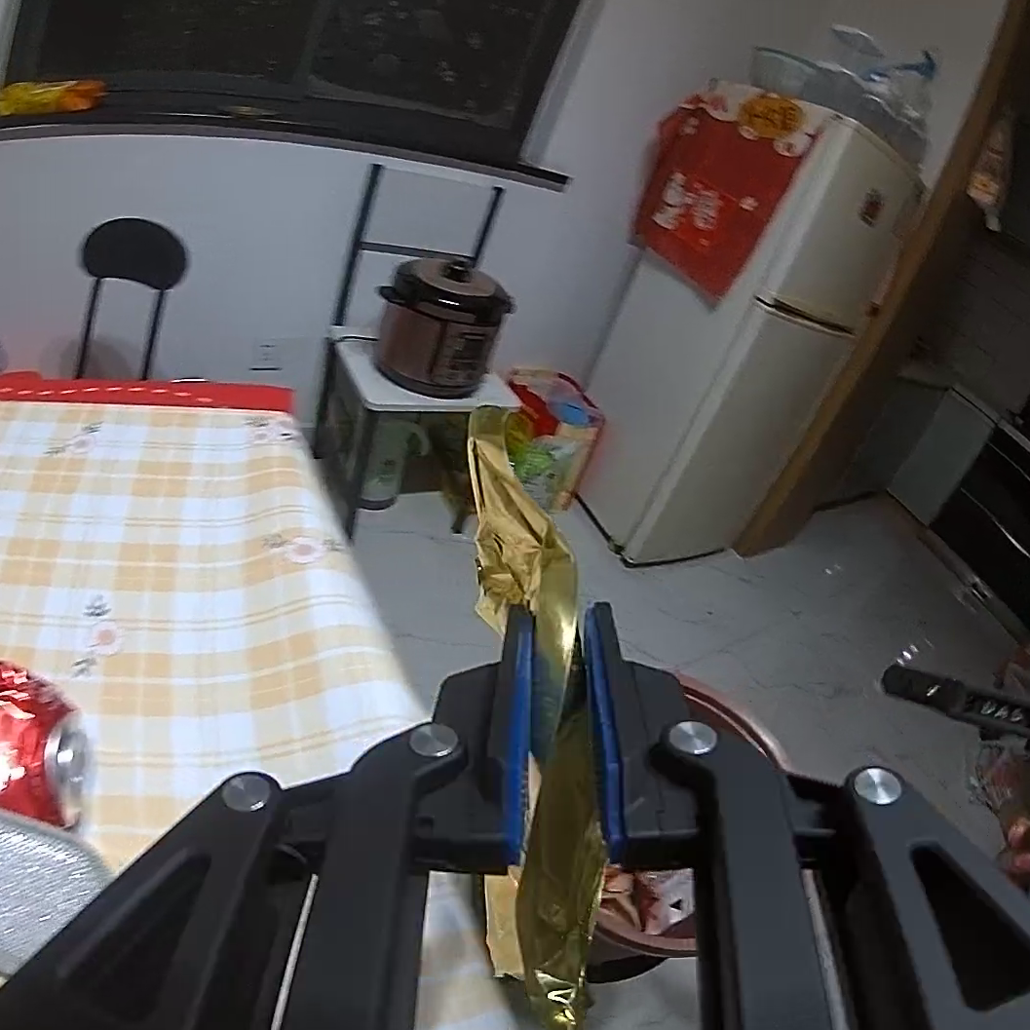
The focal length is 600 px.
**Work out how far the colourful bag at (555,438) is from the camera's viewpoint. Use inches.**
Its depth is about 65.8 in.

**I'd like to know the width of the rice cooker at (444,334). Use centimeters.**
It measures about 24.4 cm.

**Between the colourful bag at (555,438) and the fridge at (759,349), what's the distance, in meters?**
0.607 m or so.

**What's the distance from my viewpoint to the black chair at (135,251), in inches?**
Depth: 31.5 in.

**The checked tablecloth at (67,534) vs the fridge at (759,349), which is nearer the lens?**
The checked tablecloth is the nearer one.

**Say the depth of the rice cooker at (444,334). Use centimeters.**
120.3 cm or so.

